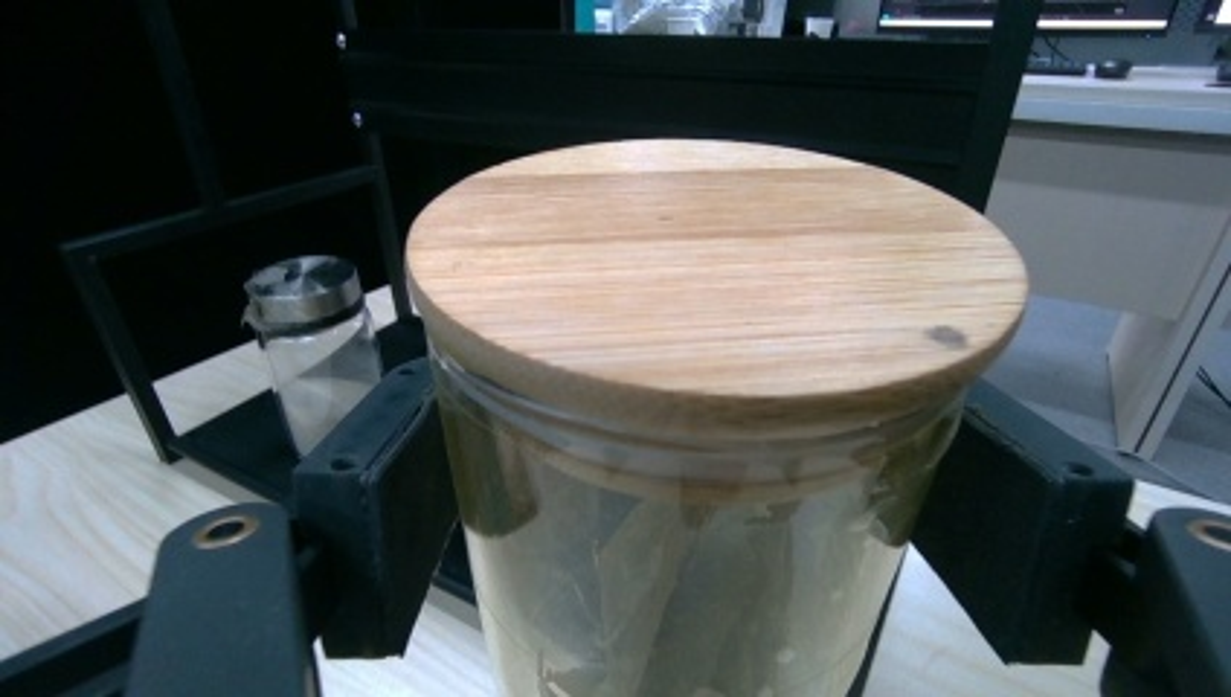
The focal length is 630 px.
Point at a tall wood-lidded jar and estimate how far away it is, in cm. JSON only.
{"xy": [721, 312], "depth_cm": 5.9}
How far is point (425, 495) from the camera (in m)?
0.081
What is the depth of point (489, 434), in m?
0.061
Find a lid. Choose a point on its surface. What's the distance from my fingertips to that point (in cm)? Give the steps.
Where the fingertips would meet: pixel (664, 385), depth ≈ 11.2 cm
Lid: pixel (680, 283), depth ≈ 6.4 cm
Forward = object depth − fingertip depth = 6.4 − 11.2 = -4.8 cm
Right of the fingertips ≈ -0.2 cm
Down from the fingertips ≈ -1.3 cm
Straight-line distance = √(forward² + right² + down²) = √((-4.8)² + (-0.2)² + (-1.3)²) = 5.0 cm
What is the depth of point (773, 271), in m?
0.066
